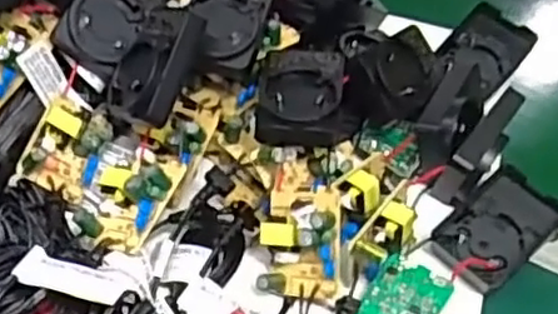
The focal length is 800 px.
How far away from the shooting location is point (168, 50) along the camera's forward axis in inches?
14.61

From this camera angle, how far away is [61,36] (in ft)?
1.278

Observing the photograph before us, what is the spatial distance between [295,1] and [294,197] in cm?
12.7

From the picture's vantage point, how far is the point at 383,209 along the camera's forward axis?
383 mm

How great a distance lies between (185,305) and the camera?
35.4 cm

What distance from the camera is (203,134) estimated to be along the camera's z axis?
400 mm

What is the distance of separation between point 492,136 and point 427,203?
1.85 inches

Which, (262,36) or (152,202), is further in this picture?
(262,36)

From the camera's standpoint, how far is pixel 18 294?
1.051 ft

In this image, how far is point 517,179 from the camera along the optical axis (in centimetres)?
41.4

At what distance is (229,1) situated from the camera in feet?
1.332

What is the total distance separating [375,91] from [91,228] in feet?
0.509

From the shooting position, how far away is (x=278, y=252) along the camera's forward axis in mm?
377

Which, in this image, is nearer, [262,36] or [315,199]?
[315,199]

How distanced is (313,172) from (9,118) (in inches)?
6.12

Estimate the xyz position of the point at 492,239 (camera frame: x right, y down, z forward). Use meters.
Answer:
(0.106, 0.041, 0.406)

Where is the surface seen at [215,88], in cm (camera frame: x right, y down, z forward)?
(-3.4, -3.7, 42.8)

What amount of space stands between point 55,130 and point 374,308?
0.576ft

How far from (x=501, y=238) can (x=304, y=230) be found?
10.7 centimetres

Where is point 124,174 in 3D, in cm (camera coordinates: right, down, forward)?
(-7.2, 0.8, 37.0)
